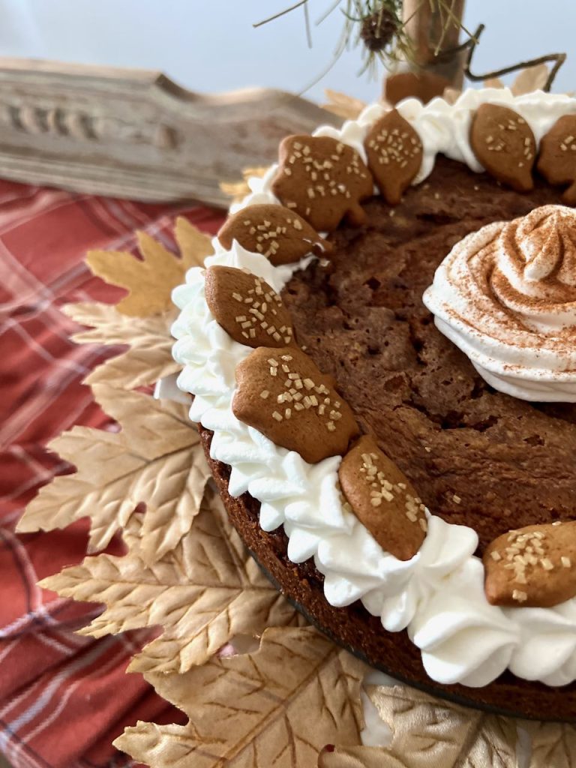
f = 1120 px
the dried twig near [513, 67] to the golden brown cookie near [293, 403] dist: 271 mm
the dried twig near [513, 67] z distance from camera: 599 mm
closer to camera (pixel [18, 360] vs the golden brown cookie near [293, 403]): the golden brown cookie near [293, 403]
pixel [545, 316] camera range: 466 mm
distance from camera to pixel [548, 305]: 468 mm
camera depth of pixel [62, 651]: 479 mm
